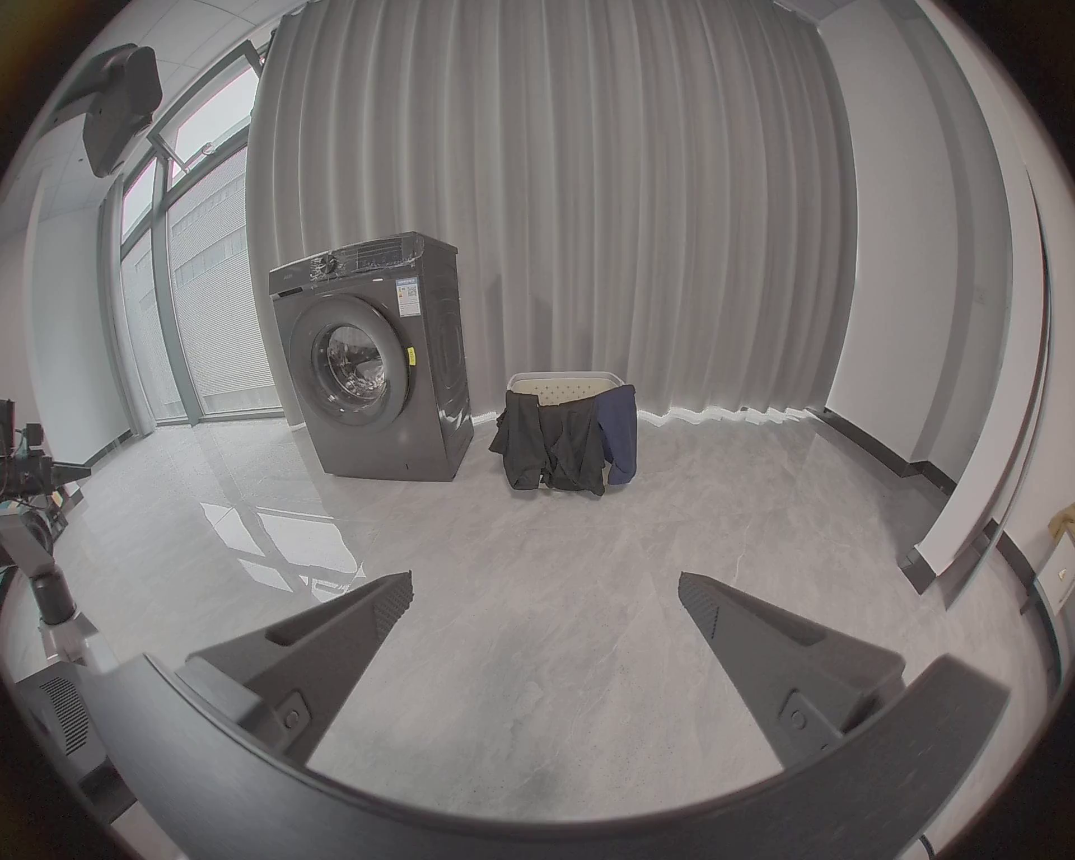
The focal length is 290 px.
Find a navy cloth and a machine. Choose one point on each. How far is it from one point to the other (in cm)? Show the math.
Navy cloth: pixel (617, 416), depth ~ 81.9 cm
Machine: pixel (367, 318), depth ~ 76.8 cm
Offset across the image ~ 79.7 cm
Depth offset = 81.9 - 76.8 = 5.1 cm
Total distance = sqrt(offset across the image**2 + depth offset**2) = sqrt(79.7**2 + 5.1**2) = 79.9 cm
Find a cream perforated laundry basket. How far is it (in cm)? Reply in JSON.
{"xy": [557, 386], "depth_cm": 108.0}
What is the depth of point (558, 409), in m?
0.848
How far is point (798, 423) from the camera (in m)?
1.421
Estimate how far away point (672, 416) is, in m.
1.529
